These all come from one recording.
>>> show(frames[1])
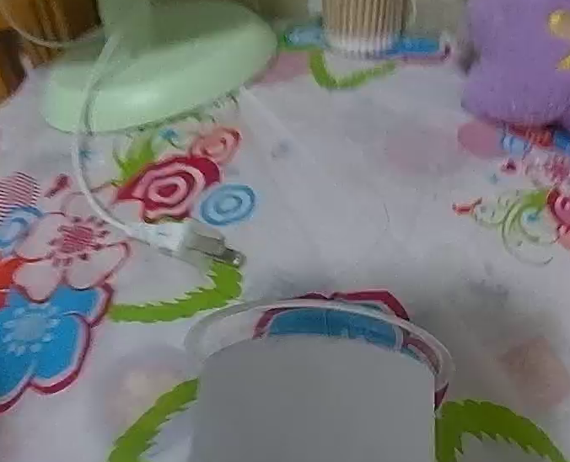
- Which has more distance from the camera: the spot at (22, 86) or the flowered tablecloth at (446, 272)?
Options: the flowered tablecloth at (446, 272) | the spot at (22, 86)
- the spot at (22, 86)
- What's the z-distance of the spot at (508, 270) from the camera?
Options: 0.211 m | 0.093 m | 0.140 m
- 0.211 m
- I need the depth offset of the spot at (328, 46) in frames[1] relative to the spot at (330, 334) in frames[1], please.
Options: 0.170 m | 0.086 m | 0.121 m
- 0.170 m
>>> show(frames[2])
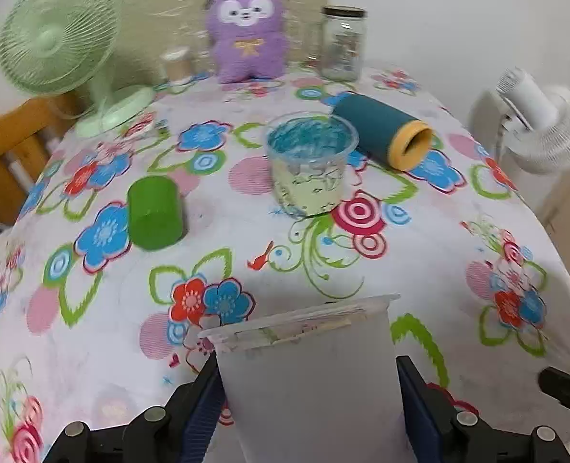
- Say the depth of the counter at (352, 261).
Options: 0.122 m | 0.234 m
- 0.234 m
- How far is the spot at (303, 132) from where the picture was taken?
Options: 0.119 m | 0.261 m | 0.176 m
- 0.261 m
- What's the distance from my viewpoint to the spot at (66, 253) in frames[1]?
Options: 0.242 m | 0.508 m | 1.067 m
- 0.242 m
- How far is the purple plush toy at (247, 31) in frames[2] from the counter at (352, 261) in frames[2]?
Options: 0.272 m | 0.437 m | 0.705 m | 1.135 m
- 0.437 m
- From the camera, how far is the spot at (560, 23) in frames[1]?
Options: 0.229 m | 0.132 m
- 0.229 m
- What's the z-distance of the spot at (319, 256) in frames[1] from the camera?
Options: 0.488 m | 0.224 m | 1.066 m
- 0.224 m
